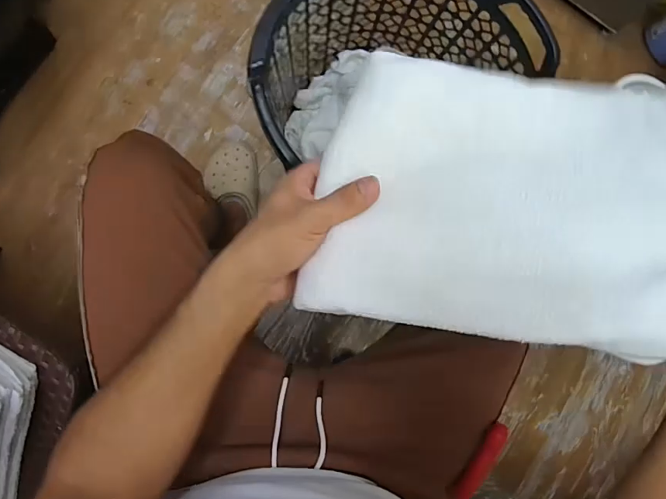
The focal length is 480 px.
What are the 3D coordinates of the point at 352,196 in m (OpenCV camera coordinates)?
(0.014, -0.037, 0.337)

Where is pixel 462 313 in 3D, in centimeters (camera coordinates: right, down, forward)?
(8.4, 4.3, 30.0)

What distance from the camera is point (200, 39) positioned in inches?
37.17

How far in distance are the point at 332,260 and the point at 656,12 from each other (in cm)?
134.7

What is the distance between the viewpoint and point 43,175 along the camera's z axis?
35.05 inches

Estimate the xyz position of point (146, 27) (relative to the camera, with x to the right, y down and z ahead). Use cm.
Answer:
(-41.9, -48.9, 91.6)

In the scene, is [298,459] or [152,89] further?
[152,89]

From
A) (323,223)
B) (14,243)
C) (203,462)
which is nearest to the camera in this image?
(323,223)

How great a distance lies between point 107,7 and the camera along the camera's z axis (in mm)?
911

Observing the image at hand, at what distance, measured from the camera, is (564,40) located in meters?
1.086

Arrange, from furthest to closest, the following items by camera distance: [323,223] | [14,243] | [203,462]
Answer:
[14,243] → [203,462] → [323,223]

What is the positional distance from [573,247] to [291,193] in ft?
0.680

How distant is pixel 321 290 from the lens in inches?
12.95

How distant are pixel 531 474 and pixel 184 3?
4.567 feet

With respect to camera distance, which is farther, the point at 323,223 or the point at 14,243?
the point at 14,243

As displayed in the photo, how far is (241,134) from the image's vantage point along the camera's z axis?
35.98 inches

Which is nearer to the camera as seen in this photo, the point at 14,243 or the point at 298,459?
the point at 298,459

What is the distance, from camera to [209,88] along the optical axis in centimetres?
94.0

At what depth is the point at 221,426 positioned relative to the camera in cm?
40.8

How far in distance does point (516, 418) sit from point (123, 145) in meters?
0.985

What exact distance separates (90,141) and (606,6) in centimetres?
137.2

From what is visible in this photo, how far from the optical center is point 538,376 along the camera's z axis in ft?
3.342

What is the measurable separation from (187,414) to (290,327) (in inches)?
24.95
